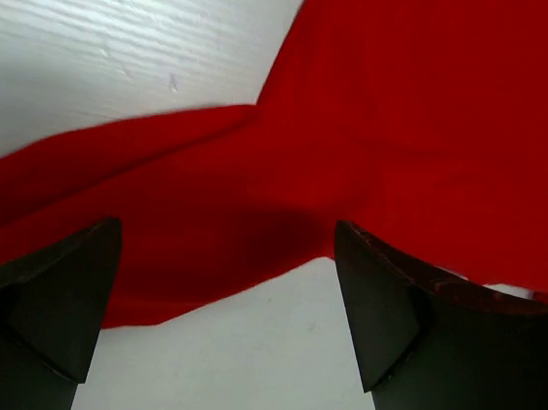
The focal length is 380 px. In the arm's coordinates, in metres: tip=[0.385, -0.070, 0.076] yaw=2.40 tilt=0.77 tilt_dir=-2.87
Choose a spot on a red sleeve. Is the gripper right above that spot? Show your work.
Red sleeve: at (179, 182)
Where the gripper would land: (186, 197)
Offset right in the picture ≈ -0.003 m
Offset up in the picture ≈ 0.008 m
Picture right, in the arm's axes = (cos(yaw), sin(yaw)) = (cos(2.40), sin(2.40)) = (-0.737, 0.675)
Picture up, in the arm's axes = (-sin(yaw), cos(yaw)) = (-0.675, -0.737)
Move = offset right × picture right + offset up × picture up = -0.003 × (-0.737, 0.675) + 0.008 × (-0.675, -0.737) = (-0.003, -0.008) m
New position = tip + move = (0.385, -0.070) + (-0.003, -0.008) = (0.382, -0.078) m
Length of the move = √((-0.003)² + (-0.008)²) = 0.009 m
Lined up (within 0.02 m)? 0.009 < 0.02, so yes
